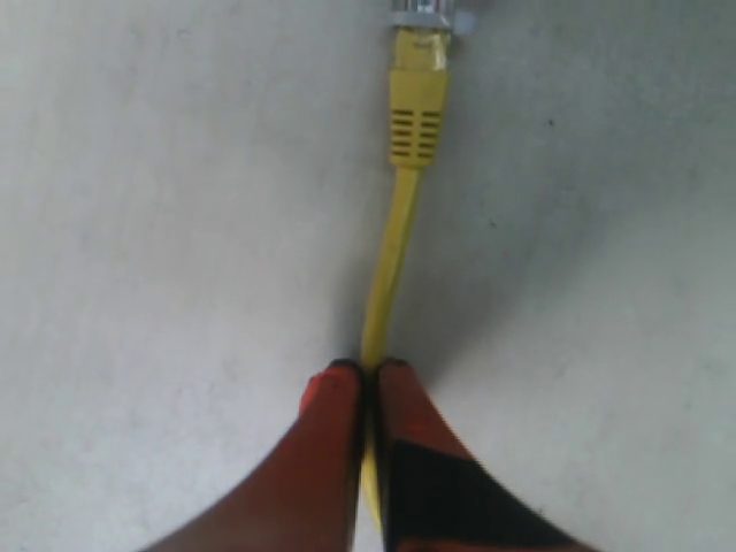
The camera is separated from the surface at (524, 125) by 11.9 cm.
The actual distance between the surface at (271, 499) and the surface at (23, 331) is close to 8.8 cm.
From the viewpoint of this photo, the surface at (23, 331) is 12.6 cm away.
